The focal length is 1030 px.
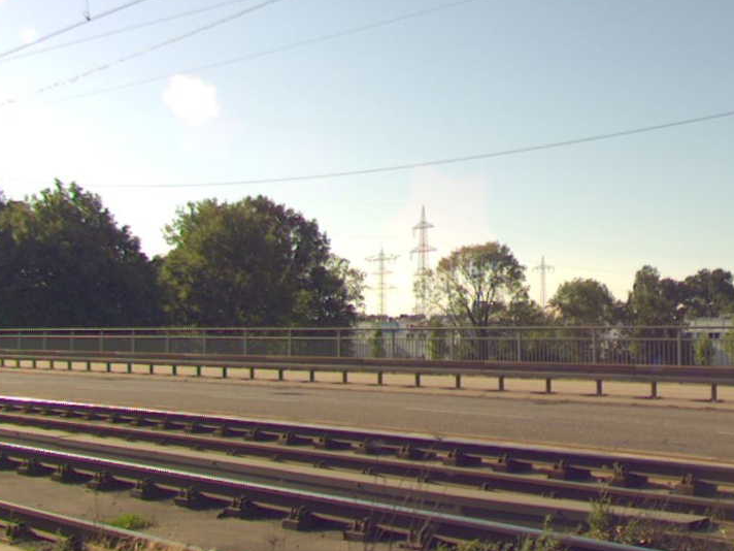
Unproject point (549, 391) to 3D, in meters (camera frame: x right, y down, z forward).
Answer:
(4.13, 2.53, 22.79)

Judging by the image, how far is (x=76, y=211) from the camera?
6170 centimetres

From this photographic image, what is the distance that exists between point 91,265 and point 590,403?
145 ft

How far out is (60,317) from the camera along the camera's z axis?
5592 cm

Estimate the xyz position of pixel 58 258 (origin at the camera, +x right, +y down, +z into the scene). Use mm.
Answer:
(-15171, -798, 55596)

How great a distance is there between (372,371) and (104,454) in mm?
14074

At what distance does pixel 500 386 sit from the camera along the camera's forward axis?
25.0 metres

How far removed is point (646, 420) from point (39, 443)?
8575 millimetres

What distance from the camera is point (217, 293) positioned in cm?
8073

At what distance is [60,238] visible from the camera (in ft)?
195

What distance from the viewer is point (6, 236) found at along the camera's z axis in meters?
57.5

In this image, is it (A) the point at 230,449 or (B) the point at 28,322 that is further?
(B) the point at 28,322

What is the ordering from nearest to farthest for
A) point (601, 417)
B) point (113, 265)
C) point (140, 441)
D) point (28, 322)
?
point (140, 441) → point (601, 417) → point (28, 322) → point (113, 265)

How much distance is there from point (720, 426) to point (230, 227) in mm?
70157

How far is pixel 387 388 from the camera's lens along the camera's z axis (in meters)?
25.9

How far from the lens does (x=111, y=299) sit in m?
58.5

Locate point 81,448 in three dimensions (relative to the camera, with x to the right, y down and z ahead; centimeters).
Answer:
(-286, 174, 1129)

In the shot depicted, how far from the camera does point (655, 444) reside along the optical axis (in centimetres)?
1173

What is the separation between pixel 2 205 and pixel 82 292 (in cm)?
1393

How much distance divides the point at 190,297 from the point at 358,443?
225ft

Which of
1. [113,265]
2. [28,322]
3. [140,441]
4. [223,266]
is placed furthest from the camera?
[223,266]

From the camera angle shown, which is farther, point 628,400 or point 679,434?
point 628,400
